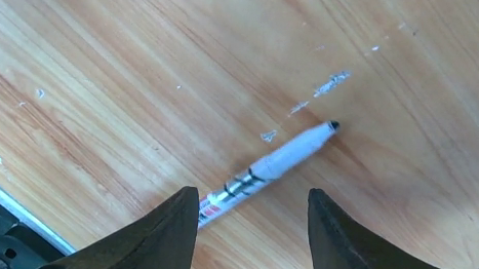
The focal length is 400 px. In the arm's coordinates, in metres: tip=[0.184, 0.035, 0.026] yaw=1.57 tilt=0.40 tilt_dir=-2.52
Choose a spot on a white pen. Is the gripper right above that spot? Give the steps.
White pen: at (275, 164)
Spot straight below the gripper: (259, 181)
Gap right in the picture ≈ 0.007 m
Gap up in the picture ≈ 0.009 m
Picture right, in the arm's axes = (cos(yaw), sin(yaw)) = (cos(1.57), sin(1.57)) = (0.001, 1.000)
Picture up, in the arm's axes = (-sin(yaw), cos(yaw)) = (-1.000, 0.001)
Move = gap right × picture right + gap up × picture up = 0.007 × (0.001, 1.000) + 0.009 × (-1.000, 0.001) = (-0.009, 0.007) m
Target = tip + move = (0.184, 0.035) + (-0.009, 0.007) = (0.175, 0.042) m
Length of the move = √((-0.009)² + 0.007²) = 0.011 m
Lined up (within 0.02 m)? 0.011 < 0.02, so yes
